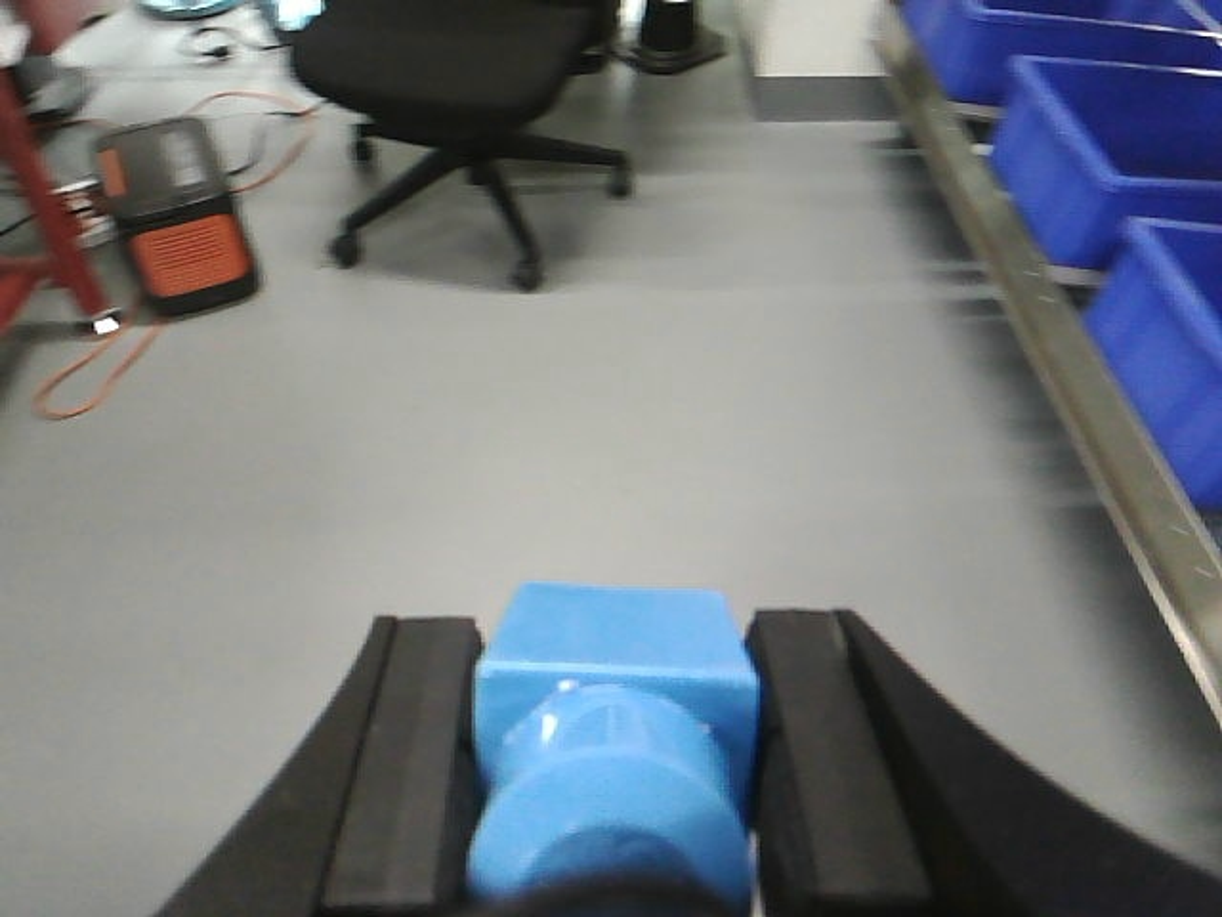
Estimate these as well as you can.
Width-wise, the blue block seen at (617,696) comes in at 1.2 inches.
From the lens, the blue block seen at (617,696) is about 4.0 inches away.
